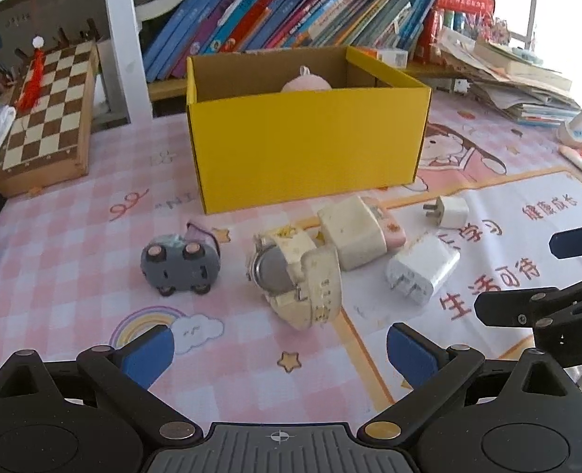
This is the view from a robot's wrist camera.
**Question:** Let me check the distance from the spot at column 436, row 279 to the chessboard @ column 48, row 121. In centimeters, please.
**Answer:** 51.4 centimeters

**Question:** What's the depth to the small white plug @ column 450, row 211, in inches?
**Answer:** 12.6 inches

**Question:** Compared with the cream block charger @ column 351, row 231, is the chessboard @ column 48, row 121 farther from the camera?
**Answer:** yes

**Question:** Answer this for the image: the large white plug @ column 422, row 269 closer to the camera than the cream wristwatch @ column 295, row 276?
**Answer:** no

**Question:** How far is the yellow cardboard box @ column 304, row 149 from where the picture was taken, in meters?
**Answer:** 0.325 meters

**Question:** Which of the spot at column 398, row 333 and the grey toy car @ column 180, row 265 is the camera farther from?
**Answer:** the grey toy car @ column 180, row 265

